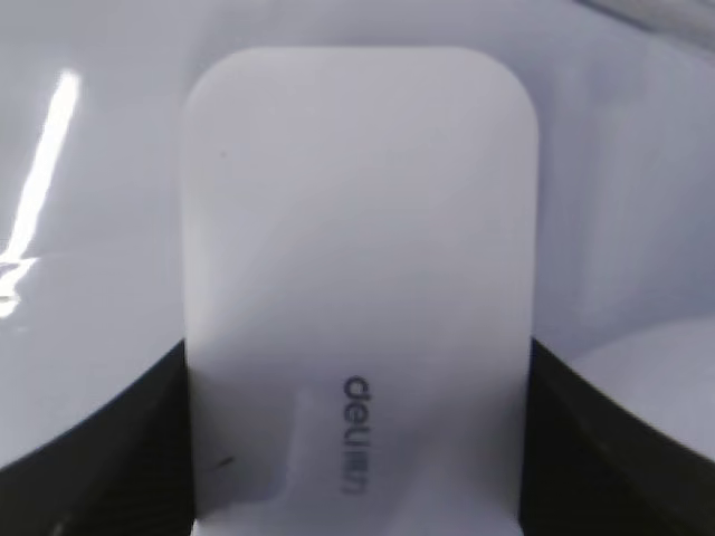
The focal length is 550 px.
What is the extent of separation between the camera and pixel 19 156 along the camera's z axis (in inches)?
5.07

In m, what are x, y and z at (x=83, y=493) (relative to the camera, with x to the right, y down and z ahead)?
(-0.032, 0.029, 0.064)

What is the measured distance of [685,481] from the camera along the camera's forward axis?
0.217 feet

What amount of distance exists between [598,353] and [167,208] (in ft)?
0.344

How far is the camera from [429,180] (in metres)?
0.093

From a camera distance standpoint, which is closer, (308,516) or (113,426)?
(113,426)

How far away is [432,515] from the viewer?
101 millimetres

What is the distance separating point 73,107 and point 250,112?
5.7 cm

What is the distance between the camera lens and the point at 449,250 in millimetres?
95

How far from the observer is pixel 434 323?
9.6 centimetres

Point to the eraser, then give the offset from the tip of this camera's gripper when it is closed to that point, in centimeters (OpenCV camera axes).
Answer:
(358, 258), offset (0.1, -2.4, -2.7)

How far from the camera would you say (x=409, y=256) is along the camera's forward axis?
95 millimetres

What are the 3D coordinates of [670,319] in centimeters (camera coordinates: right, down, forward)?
(6.8, 1.6, 12.1)

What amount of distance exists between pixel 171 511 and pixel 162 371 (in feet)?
0.074

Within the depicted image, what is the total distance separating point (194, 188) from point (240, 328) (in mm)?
25

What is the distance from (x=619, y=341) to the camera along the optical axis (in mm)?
123

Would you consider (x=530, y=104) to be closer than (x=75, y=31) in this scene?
Yes

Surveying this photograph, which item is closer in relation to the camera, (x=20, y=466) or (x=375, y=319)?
(x=20, y=466)
